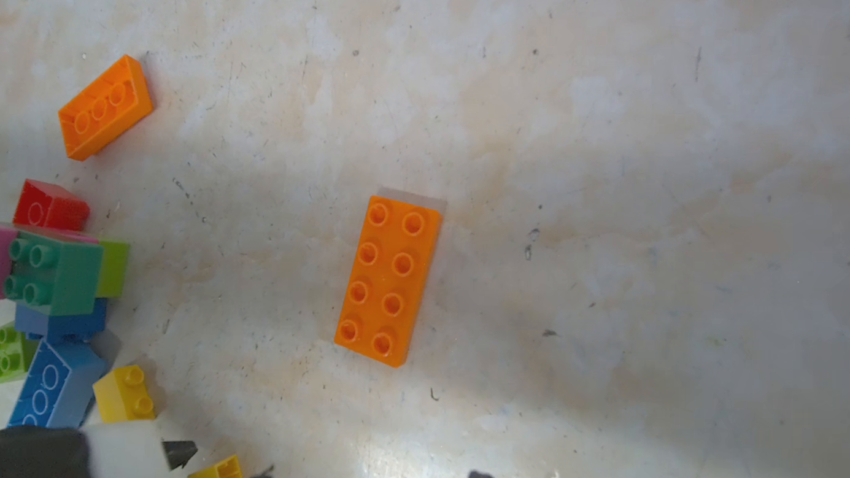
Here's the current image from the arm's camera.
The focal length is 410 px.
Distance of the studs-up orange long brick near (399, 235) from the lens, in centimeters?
17.2
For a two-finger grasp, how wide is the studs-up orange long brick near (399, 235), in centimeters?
3.2
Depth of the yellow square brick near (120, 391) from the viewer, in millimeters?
217
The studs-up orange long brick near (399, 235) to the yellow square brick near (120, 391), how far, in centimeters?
16.8
